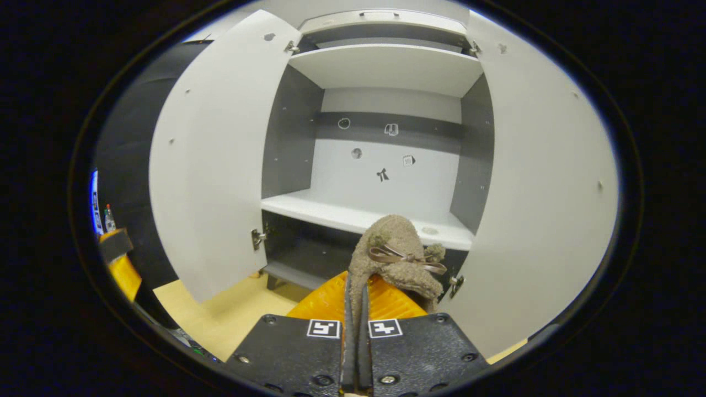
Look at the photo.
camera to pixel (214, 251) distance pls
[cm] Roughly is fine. 26
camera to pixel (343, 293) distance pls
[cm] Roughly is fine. 10
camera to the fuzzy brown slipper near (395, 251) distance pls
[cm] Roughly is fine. 13
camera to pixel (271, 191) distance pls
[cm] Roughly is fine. 43
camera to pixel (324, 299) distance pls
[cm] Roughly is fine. 9
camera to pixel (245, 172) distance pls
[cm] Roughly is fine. 32
